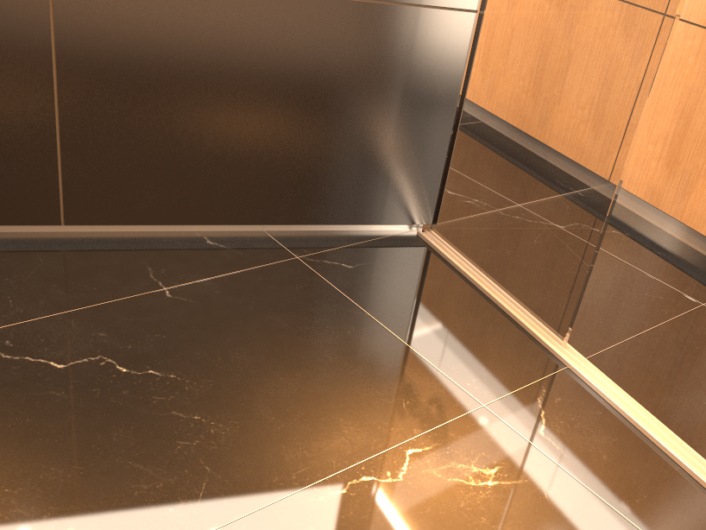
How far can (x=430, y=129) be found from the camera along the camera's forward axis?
9.96 feet

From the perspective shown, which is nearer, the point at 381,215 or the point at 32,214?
the point at 32,214

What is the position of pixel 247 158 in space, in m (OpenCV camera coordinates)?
(-0.39, -0.40, 2.88)

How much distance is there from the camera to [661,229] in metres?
3.74

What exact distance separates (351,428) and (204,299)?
764 mm

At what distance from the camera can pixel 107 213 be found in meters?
2.83

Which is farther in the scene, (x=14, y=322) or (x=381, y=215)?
(x=381, y=215)

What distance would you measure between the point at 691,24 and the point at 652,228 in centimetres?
95

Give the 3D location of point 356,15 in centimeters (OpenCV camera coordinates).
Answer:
(1, -88, 273)

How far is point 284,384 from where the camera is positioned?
2.26 m

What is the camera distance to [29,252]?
2706mm

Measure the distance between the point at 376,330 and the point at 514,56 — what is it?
3.51 feet

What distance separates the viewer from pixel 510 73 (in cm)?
272

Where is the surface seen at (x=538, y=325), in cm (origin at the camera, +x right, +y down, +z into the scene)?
(67, 22, 273)

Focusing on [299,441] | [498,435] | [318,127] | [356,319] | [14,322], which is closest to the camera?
[299,441]

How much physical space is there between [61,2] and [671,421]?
232 centimetres

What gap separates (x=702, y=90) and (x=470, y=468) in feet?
7.44

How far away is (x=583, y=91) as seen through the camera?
243cm

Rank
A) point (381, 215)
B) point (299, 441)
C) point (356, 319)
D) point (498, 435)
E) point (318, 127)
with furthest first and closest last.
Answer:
point (381, 215) → point (318, 127) → point (356, 319) → point (498, 435) → point (299, 441)

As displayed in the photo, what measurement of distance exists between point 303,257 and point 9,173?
107 centimetres

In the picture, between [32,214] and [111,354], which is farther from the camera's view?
[32,214]

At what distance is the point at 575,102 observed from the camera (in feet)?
8.07

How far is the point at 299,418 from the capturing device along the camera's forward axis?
2.14m
